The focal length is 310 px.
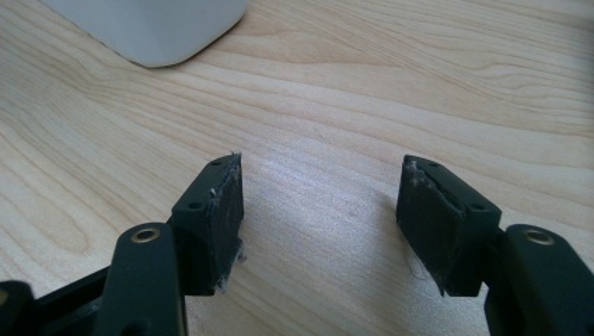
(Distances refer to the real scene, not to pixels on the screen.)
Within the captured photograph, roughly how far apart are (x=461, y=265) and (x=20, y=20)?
22.8 cm

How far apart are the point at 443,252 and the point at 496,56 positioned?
0.403ft

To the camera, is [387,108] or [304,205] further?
[387,108]

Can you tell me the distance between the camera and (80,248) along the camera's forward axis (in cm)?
10.2

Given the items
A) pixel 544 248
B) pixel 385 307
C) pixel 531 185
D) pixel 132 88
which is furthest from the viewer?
pixel 132 88

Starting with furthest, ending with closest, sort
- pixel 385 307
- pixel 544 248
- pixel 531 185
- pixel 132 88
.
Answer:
pixel 132 88 > pixel 531 185 > pixel 385 307 > pixel 544 248

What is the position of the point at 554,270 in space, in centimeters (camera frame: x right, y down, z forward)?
(4.7, 1.9, 5.5)

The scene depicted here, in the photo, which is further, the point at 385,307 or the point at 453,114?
the point at 453,114

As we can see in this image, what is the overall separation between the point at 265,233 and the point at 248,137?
4.0 cm

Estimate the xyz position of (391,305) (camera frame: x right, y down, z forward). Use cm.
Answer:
(2.9, 4.2, 9.3)

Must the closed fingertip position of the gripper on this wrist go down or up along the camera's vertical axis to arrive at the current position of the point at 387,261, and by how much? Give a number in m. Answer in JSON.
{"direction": "down", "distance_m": 0.024}

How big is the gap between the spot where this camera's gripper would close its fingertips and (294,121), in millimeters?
32

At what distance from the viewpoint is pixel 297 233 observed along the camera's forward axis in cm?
10.4

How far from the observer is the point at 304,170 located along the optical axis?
0.116m

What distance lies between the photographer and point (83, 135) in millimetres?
124

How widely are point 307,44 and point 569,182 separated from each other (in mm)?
124

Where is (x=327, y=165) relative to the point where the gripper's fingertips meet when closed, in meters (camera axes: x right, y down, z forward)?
(0.003, -0.007, 0.005)

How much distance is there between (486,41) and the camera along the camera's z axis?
15.3 cm

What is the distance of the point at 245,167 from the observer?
0.384 feet

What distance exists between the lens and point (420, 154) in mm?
120

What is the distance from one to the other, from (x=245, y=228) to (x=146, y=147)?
0.177ft

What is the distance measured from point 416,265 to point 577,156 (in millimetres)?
83

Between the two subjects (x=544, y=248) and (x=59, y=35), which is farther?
(x=59, y=35)

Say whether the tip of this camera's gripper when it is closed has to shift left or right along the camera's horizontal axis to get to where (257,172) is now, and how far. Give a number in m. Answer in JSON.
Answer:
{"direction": "left", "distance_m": 0.024}

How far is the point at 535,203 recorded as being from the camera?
109 millimetres

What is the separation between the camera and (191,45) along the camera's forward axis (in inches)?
5.37

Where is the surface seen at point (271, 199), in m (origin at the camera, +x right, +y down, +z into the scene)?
(-0.009, 0.011, 0.110)
